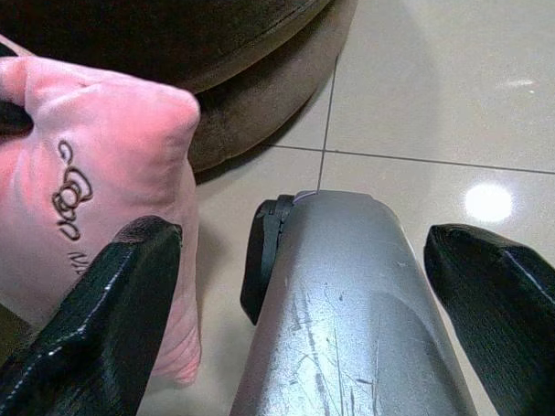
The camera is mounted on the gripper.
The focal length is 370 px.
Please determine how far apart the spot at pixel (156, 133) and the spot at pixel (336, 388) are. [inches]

6.0

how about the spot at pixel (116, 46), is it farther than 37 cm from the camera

no

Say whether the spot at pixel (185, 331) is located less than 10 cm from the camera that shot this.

no

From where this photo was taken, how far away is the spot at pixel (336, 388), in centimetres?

8.9

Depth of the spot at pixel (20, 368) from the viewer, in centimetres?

5.3

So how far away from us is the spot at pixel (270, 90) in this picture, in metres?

0.453

